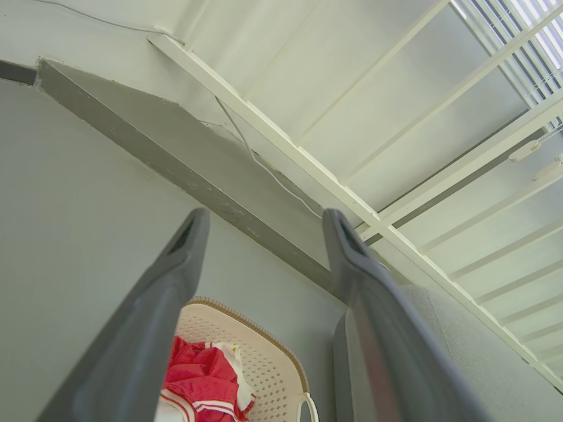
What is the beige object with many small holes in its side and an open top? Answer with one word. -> Basket
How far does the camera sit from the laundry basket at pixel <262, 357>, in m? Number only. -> 0.525
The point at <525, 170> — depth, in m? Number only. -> 0.988
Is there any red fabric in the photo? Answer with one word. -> Yes
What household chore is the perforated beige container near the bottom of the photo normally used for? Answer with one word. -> Laundry
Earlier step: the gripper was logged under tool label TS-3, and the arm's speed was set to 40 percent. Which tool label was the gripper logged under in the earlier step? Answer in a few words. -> Tool label TS-3
